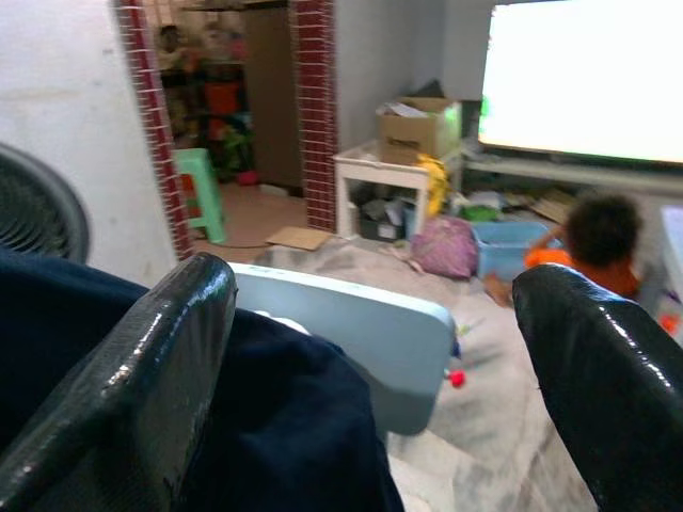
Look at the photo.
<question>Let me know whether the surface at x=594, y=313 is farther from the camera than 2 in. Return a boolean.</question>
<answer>true</answer>
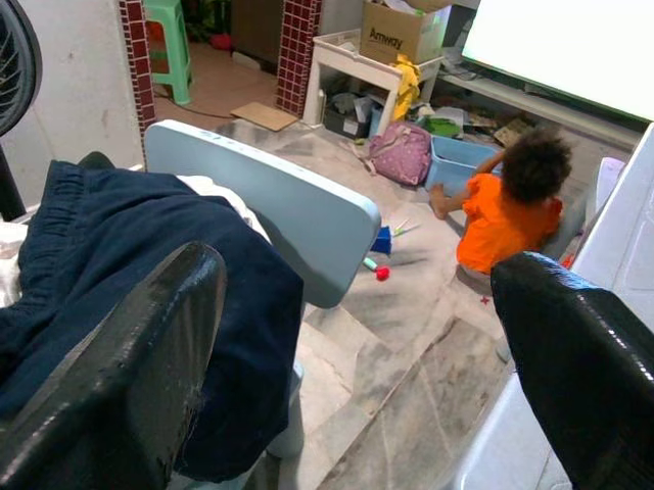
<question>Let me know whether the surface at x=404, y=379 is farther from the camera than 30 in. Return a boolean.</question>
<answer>true</answer>
